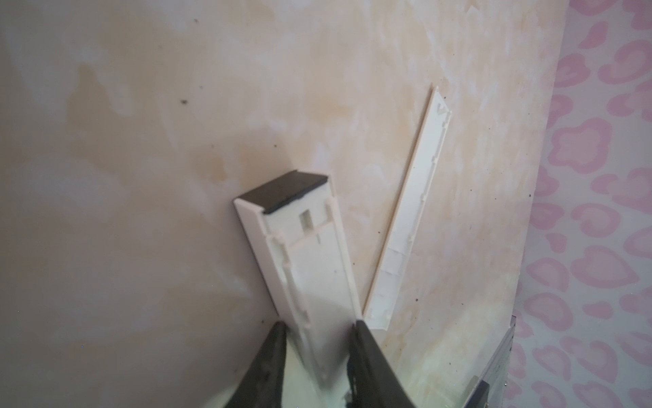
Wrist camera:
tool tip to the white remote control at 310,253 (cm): 4.1
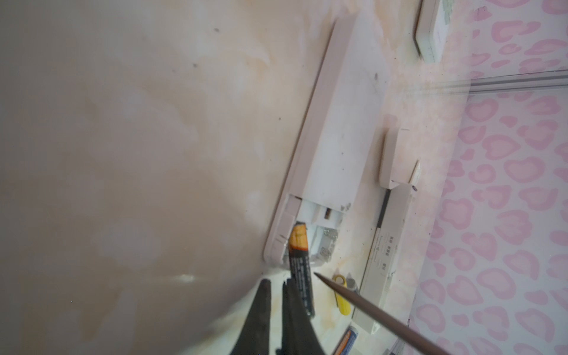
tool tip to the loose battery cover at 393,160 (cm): 15.2
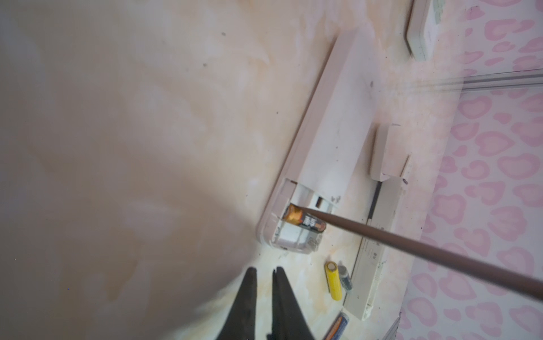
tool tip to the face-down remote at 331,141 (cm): 7.7
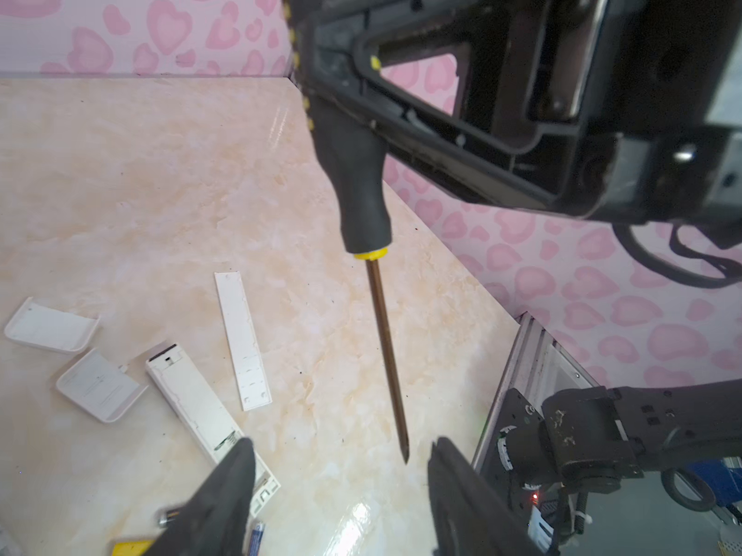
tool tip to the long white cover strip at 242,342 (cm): 26.4
